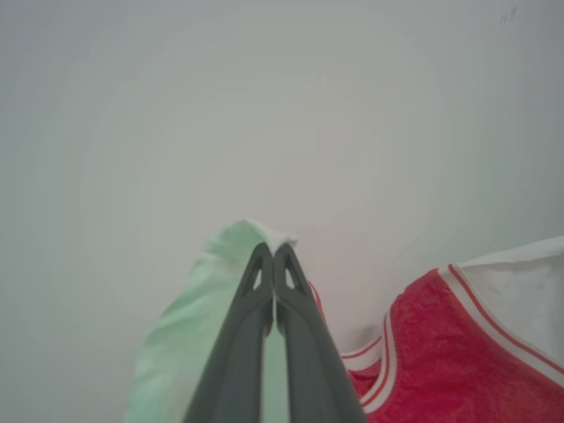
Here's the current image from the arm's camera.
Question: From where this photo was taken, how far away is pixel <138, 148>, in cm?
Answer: Pixel <138, 148> sits about 28 cm away.

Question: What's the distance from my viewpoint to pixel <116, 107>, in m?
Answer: It's about 0.27 m away.

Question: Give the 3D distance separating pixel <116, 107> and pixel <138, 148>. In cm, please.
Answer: I'd say 4 cm.

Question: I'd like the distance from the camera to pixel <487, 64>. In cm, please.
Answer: Maybe 34 cm.

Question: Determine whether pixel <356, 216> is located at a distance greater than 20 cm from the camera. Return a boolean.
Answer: True

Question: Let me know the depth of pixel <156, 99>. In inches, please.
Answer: Roughly 11 in.

